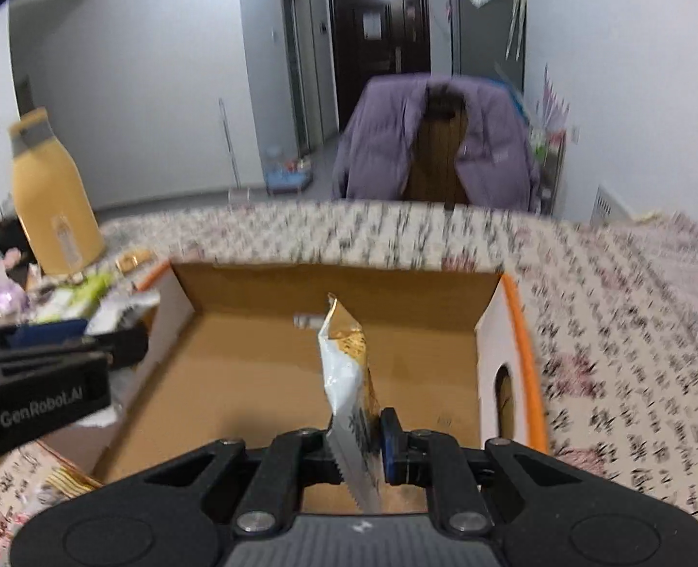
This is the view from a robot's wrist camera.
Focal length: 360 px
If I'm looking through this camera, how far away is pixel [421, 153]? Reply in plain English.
Somewhere near 102.6 cm.

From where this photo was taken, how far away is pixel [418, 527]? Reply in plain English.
4.9 cm or so.

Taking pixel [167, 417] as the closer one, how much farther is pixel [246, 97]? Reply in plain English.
Close to 207.7 cm.

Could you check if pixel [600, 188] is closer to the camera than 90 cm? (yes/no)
no

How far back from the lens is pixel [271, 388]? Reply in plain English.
Approximately 28.5 cm.

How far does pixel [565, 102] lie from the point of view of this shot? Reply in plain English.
146.7 cm, roughly.

